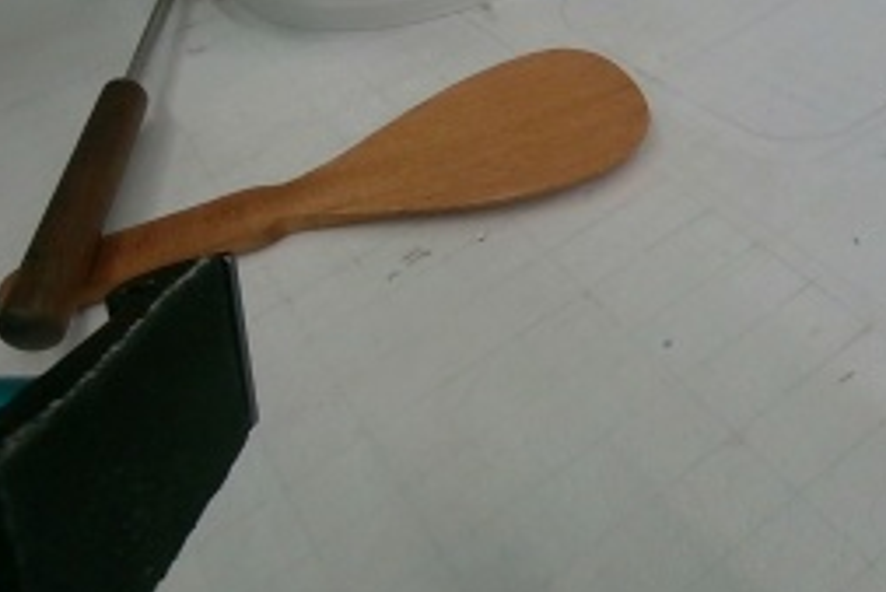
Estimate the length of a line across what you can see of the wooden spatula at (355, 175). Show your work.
Real span ≈ 18.8 cm
Endpoints: (98, 249), (640, 94)
Span in the image = sqrt((640 - 98)^2 + (249 - 94)^2) = 564 px
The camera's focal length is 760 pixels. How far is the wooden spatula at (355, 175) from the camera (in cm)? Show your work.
Distance from the camera = focal length * real span / span in the image = 760 * 18.8 / 564 = 25.3 cm
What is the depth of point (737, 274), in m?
0.213
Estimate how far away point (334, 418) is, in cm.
20.1
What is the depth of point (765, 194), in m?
0.232
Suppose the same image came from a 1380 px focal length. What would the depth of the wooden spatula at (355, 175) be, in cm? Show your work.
Distance from the camera = focal length * real span / span in the image = 1380 * 18.8 / 564 = 46.0 cm
